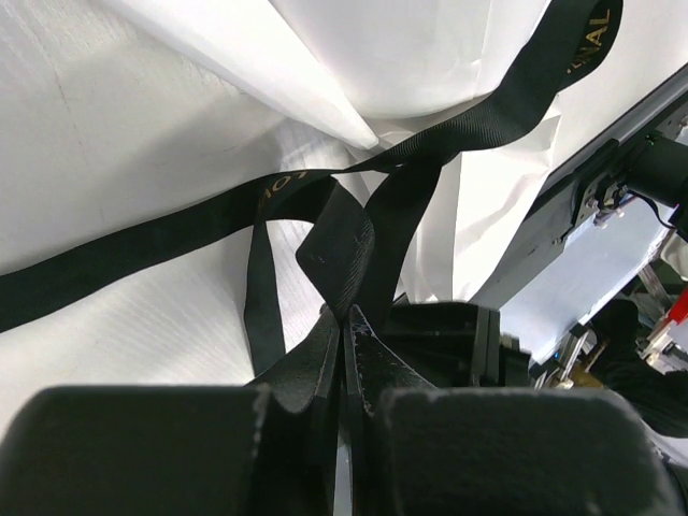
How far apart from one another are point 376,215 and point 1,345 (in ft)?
0.53

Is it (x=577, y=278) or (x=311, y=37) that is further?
(x=577, y=278)

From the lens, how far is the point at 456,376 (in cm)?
18.4

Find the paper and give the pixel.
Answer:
[130,129]

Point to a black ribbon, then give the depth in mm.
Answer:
(140, 245), 179 mm

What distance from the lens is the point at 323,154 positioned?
0.692 feet

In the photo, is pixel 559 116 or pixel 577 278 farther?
pixel 577 278

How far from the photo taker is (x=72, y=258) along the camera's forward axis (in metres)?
0.16

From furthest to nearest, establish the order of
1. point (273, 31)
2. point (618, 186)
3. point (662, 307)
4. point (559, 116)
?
point (662, 307)
point (618, 186)
point (559, 116)
point (273, 31)

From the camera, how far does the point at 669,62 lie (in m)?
0.41

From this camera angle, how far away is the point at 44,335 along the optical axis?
17.6 centimetres

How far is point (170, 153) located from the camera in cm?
16.4

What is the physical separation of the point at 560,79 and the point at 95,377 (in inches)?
10.19

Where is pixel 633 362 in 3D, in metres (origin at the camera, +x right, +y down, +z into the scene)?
(1.942, 0.663, 2.821)

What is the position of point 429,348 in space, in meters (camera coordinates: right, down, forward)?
(0.038, 0.039, 0.196)

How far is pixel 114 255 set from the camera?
17.4 centimetres

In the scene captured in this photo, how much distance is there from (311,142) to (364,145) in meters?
0.05

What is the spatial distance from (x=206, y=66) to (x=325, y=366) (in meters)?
0.09

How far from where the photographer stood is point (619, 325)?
9.800 feet
